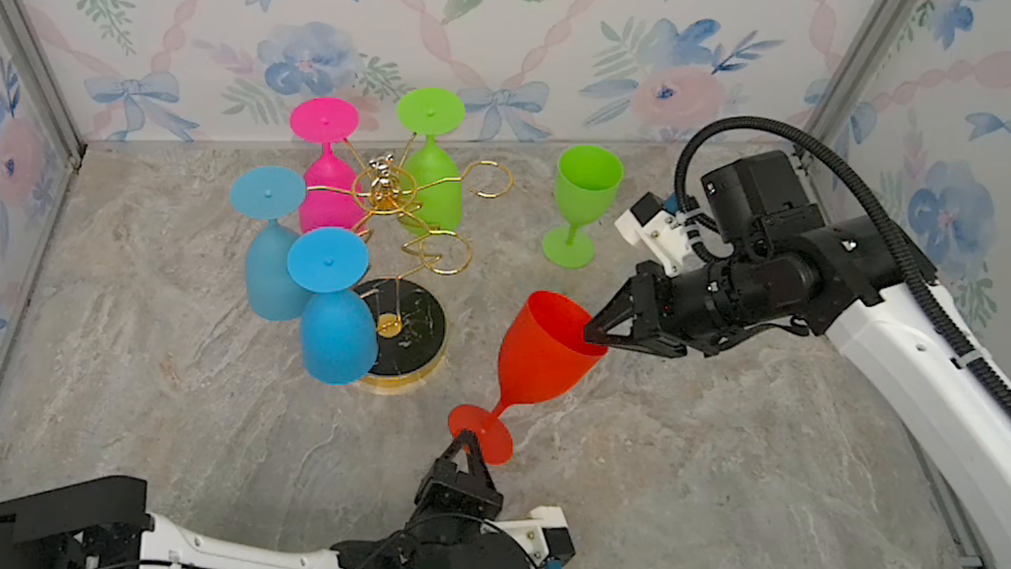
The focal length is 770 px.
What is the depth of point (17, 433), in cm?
93.4
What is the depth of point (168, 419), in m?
0.944
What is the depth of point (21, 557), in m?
0.461
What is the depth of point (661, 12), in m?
1.082
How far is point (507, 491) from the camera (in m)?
0.895
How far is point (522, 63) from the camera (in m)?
1.156
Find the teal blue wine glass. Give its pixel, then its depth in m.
(271, 194), 0.773 m
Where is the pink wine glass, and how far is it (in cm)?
(333, 195), 77.5 cm
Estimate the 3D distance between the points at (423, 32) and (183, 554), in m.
0.814
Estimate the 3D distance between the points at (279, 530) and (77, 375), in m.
0.336
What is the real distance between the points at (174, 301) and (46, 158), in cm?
35.8
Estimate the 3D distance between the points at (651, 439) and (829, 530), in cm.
20.7
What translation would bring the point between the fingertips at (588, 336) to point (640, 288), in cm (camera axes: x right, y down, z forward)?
3.2, -5.0, -5.7
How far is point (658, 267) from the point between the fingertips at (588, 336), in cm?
10.7
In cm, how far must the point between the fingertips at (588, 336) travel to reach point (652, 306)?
10.8
